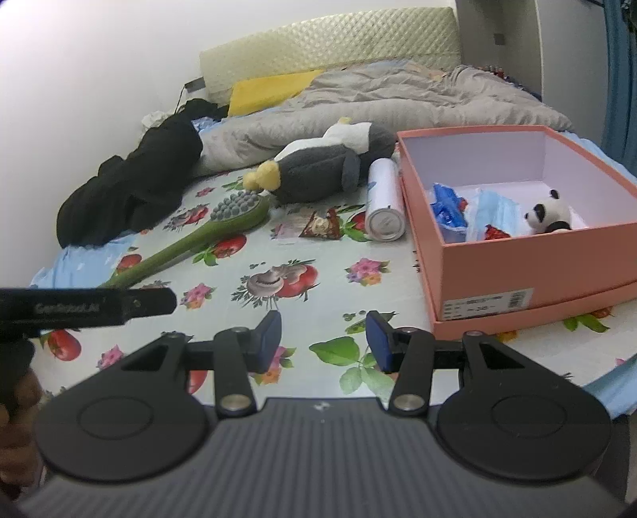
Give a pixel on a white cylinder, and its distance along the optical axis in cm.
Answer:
(383, 207), 39.7 cm

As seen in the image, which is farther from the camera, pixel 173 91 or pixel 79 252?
pixel 173 91

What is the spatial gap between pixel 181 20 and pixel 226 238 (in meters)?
2.108

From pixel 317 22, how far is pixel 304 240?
1811mm

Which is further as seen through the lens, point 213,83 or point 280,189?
point 213,83

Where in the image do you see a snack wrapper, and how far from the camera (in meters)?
(322, 227), 0.451 meters

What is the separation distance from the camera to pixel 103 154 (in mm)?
1328

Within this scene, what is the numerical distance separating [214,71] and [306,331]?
6.871 ft

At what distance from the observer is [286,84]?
164.8 centimetres

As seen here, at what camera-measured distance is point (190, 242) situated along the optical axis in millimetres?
500

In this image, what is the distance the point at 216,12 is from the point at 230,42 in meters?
0.309

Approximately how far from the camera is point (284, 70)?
1.727 metres

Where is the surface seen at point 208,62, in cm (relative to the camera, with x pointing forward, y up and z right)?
(170.0, 131.8, -82.7)

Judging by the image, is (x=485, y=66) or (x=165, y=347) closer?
(x=165, y=347)

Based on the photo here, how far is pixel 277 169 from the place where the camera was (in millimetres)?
460

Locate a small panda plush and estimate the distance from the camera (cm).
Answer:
(548, 215), 28.2 cm

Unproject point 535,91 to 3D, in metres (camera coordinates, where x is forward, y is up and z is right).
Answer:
(1.351, 1.011, 1.377)

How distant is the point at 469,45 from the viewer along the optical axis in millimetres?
1509

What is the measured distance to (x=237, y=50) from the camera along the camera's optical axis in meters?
1.646

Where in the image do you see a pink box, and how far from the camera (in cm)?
[529,267], 20.3 cm

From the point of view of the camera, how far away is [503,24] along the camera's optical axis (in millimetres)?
1347

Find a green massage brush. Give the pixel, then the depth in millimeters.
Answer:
(191, 238), 502 millimeters
